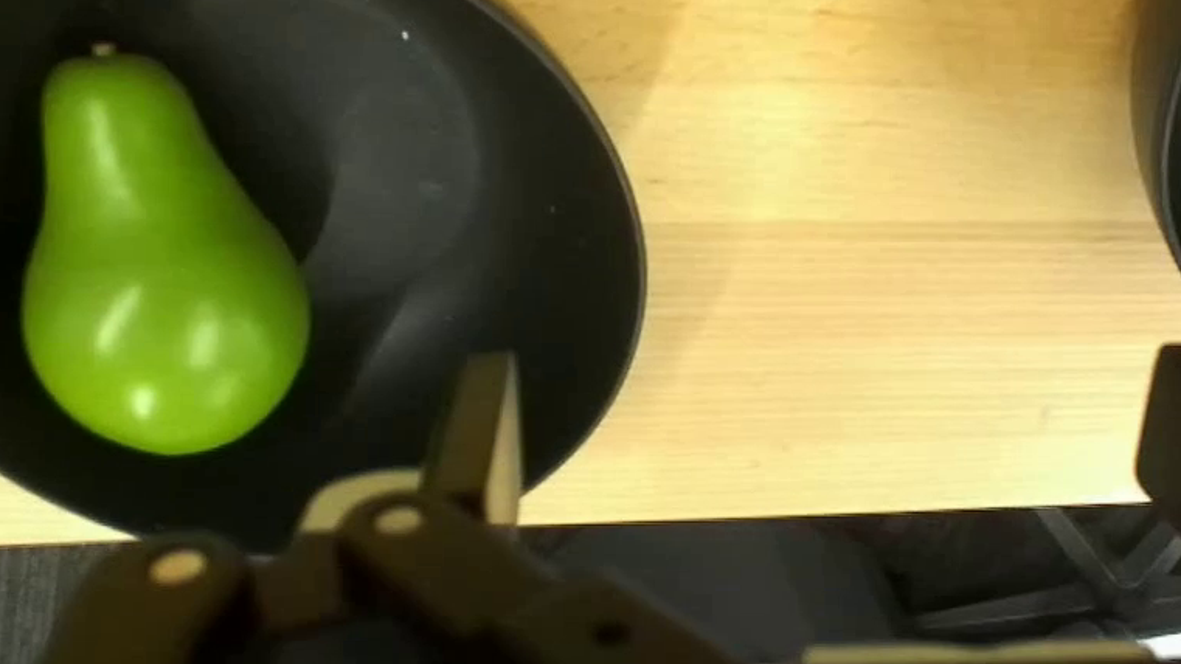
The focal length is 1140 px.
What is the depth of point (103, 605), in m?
0.098
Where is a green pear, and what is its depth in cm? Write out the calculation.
Position in the image: (160, 278)
Edge pixels: (40, 125), (242, 436)
Span in pixels = sqrt((242 - 40)^2 + (436 - 125)^2) = 371 px
Physical span: about 8.5 cm
Depth = focal length * physical span / span in pixels = 1140 * 8.5 / 371 = 26.1 cm
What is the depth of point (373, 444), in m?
0.322
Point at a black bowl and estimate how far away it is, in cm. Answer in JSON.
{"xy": [401, 138], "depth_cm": 28.8}
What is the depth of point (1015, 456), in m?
0.381
